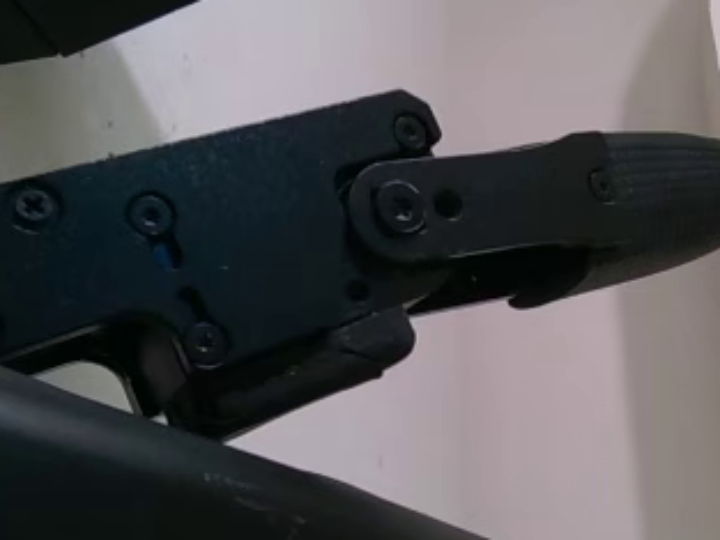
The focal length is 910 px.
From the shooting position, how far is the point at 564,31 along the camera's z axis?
1.12m

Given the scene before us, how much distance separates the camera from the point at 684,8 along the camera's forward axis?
1066 millimetres

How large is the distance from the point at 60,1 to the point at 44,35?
11mm

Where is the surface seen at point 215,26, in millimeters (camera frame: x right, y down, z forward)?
(-60, -103, 399)

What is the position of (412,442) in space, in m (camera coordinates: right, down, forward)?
(0.036, 0.115, 0.597)

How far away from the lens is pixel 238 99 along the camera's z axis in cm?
41.3

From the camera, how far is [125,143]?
324 millimetres

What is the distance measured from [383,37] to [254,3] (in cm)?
20.8

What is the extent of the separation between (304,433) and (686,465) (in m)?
0.57

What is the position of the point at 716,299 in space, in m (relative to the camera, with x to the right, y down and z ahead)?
(0.376, 0.031, 0.920)

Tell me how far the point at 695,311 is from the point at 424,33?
41.9 centimetres

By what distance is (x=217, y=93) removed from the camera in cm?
39.4

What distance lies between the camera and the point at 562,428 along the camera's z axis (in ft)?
3.08

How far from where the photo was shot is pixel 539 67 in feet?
3.67

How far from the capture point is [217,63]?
1.302 feet

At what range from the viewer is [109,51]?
0.32m
